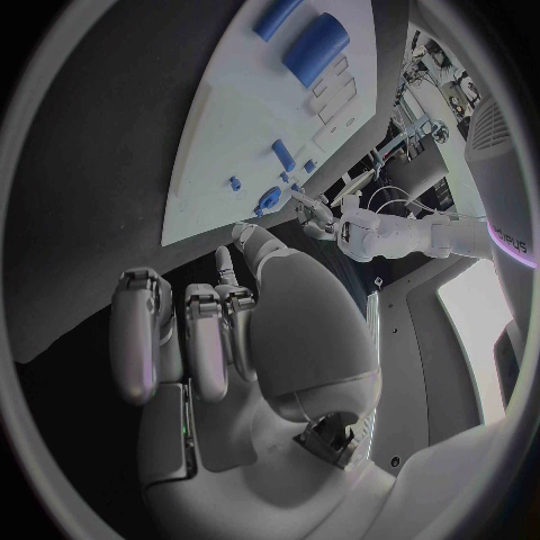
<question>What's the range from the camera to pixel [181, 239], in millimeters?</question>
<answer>It's 252 mm away.</answer>
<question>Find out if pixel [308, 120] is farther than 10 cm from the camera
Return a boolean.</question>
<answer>True</answer>
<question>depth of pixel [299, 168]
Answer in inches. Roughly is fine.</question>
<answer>It's about 12 in away.</answer>
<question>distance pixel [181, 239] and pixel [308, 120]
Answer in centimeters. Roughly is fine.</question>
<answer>About 27 cm, straight-line.</answer>
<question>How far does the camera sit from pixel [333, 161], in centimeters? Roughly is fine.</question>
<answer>Roughly 42 cm from the viewpoint.</answer>
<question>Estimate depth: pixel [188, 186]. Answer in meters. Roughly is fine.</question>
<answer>About 0.15 m.</answer>
